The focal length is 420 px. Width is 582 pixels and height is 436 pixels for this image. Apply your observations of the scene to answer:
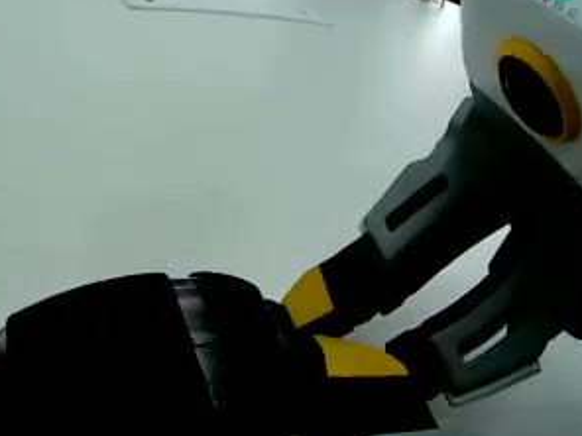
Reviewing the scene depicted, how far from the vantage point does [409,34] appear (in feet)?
2.469

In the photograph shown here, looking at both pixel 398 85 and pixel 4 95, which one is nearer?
pixel 4 95

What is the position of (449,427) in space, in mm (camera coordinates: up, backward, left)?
(-110, -191, -92)

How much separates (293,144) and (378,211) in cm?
17.0

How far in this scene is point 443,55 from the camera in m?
0.733

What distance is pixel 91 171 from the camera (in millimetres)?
213

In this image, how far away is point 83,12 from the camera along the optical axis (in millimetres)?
352

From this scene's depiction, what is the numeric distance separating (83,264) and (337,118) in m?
0.259

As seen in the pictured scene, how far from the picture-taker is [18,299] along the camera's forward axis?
0.148 meters

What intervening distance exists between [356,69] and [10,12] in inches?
15.51

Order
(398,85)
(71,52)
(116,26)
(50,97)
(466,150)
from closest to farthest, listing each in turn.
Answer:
(466,150)
(50,97)
(71,52)
(116,26)
(398,85)

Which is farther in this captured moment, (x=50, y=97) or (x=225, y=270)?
(x=50, y=97)

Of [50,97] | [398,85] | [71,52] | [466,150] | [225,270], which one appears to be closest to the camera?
[466,150]

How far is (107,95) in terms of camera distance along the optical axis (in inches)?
10.49

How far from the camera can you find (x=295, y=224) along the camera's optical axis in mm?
249

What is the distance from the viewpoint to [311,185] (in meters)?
0.281

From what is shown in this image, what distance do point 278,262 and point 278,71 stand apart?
23.5 cm

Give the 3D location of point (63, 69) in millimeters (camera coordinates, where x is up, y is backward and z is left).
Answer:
(114, -270, 171)

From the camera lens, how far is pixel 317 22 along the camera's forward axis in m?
0.570

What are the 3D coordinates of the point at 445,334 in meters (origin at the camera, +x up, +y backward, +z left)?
(-0.035, -0.117, -0.048)

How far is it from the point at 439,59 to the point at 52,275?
0.715m

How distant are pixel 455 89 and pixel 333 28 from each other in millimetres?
210

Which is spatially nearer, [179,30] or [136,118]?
[136,118]
